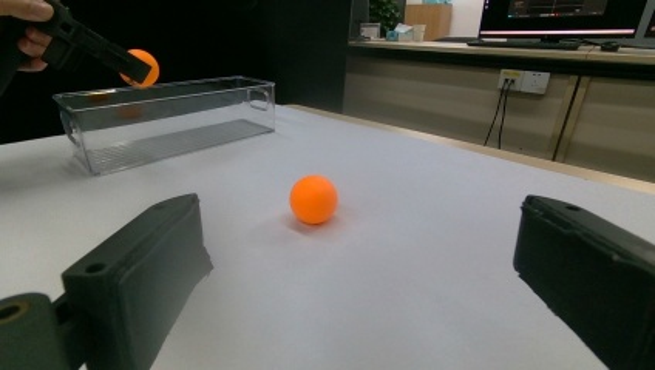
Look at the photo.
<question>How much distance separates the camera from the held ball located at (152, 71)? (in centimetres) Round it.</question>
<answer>37</answer>
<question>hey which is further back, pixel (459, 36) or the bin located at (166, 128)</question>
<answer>pixel (459, 36)</answer>
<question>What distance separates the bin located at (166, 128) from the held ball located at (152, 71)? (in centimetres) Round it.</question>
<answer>7</answer>
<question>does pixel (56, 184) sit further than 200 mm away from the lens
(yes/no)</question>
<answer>yes</answer>
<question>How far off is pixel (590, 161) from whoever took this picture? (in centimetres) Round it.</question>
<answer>128</answer>
